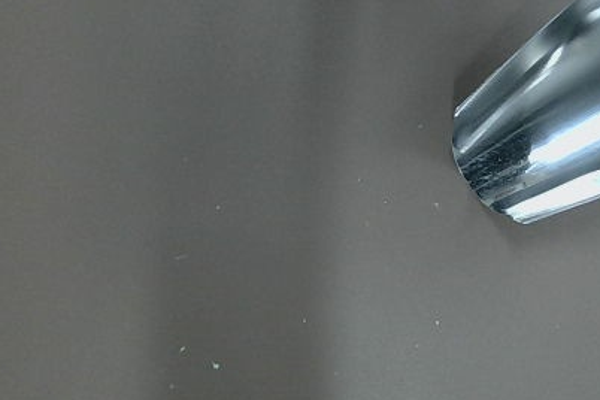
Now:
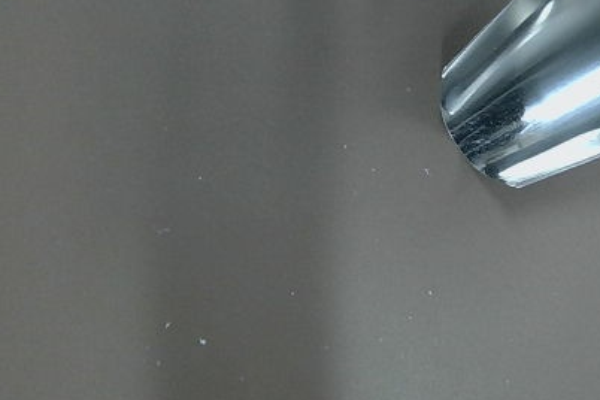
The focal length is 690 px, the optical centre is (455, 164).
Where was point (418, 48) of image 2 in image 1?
[431, 87]
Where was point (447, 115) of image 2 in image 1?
[457, 153]
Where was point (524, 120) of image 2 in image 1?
[531, 158]
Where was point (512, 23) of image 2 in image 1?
[523, 66]
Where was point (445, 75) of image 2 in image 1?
[457, 114]
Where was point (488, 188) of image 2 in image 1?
[496, 223]
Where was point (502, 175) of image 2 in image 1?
[509, 211]
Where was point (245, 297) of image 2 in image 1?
[258, 323]
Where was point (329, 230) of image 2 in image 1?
[341, 260]
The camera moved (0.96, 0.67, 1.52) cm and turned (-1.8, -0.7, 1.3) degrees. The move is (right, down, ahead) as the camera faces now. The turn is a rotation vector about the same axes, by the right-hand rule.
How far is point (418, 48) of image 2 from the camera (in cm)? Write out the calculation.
In image 1: (431, 87)
Lens distortion: small
With the camera's turn undone = (431, 87) rotated by (1.8, 0.7, -1.3) degrees = (437, 65)
Shift in x = 437 − 418 = 19 px
Pixels from centre = 437 − 455 = -18 px
Depth = (focal length × move right − pixels from centre × move ahead) / shift = (690 × 0.96 − (-18) × 1.52) / 19 = (662.4 − (-27.36)) / 19 = 689.76 / 19 = 36.3 cm
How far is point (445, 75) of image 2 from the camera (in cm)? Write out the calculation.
In image 1: (457, 114)
Lens distortion: small
With the camera's turn undone = (457, 114) rotated by (1.8, 0.7, -1.3) degrees = (464, 92)
Shift in x = 464 − 445 = 19 px
Pixels from centre = 464 − 455 = 9 px
Depth = (focal length × move right − pixels from centre × move ahead) / shift = (690 × 0.96 − 9 × 1.52) / 19 = (662.4 − 13.68) / 19 = 648.72 / 19 = 34.1 cm
